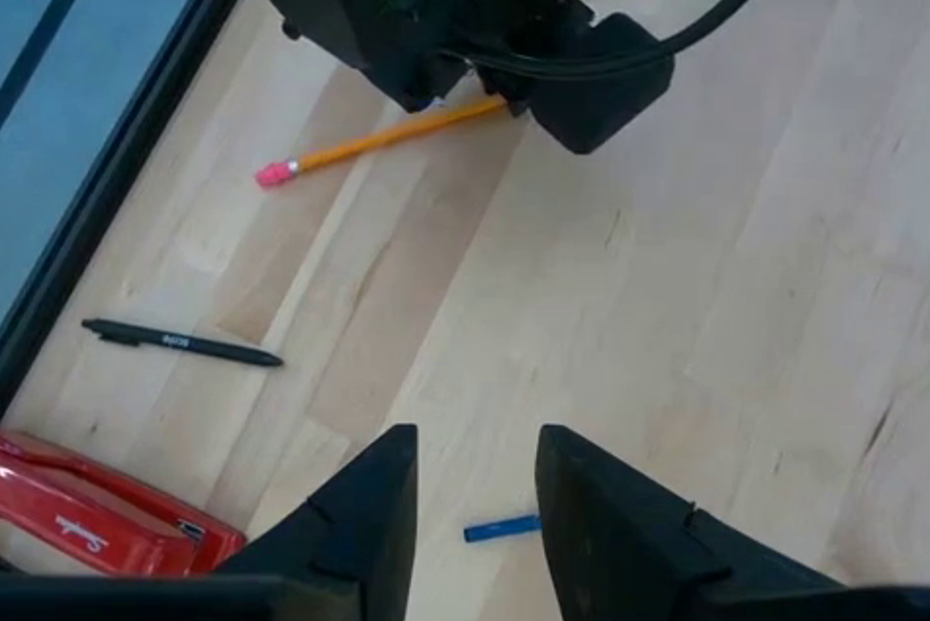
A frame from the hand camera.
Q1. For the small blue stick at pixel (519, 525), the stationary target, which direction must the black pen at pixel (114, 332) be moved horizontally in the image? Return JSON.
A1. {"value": "right"}

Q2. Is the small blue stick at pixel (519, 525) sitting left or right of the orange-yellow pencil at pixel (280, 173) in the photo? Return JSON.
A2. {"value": "right"}

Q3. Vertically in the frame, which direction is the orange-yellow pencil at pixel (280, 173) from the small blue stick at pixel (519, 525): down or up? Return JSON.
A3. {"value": "up"}

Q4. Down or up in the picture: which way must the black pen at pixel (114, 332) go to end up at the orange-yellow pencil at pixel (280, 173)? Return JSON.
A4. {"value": "up"}

